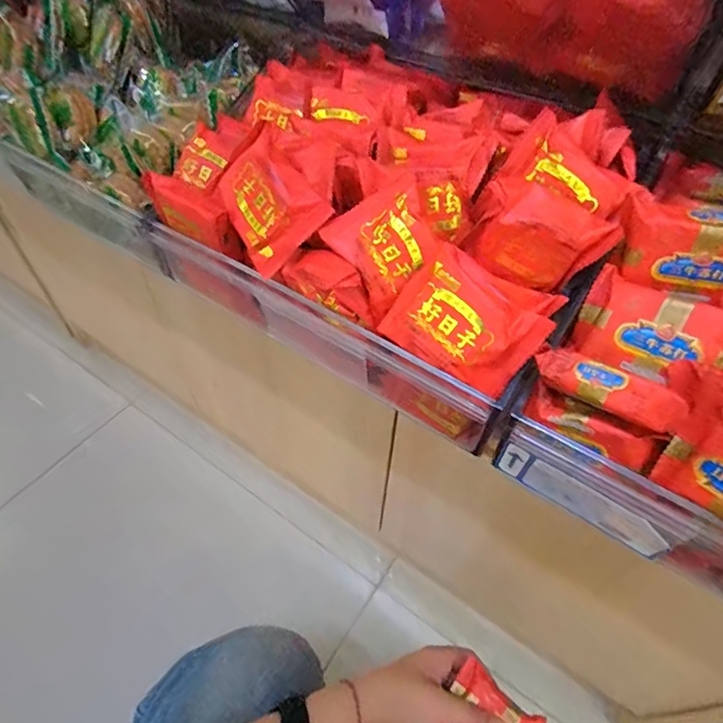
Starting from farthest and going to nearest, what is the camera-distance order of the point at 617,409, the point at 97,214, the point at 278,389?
the point at 278,389, the point at 97,214, the point at 617,409

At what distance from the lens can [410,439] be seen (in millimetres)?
538

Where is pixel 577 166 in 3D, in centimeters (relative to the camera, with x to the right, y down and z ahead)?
(11.9, -10.8, 26.8)

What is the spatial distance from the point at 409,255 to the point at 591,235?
10.0cm

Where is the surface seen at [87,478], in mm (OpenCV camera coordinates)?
(-511, 219, 904)

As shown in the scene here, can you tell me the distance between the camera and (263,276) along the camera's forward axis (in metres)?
0.32

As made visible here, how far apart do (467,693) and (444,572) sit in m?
0.33

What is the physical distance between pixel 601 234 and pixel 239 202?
217mm

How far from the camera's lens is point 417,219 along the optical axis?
28.4cm

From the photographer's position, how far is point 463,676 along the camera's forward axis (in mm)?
418

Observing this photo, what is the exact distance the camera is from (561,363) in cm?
23.8

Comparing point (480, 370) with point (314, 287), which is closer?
point (480, 370)

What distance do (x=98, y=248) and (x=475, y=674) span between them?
62.3 cm

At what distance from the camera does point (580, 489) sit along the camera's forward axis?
261 millimetres

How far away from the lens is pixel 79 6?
0.47 m

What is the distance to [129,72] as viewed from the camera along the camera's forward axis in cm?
45.0

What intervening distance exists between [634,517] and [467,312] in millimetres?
137

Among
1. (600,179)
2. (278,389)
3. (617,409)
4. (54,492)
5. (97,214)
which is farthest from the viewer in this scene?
(54,492)

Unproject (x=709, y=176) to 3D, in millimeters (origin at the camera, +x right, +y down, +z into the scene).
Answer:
(219, -116, 304)

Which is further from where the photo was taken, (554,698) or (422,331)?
(554,698)

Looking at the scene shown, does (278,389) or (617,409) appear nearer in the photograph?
(617,409)

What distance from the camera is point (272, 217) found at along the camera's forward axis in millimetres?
301

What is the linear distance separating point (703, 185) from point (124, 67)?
1.585 ft
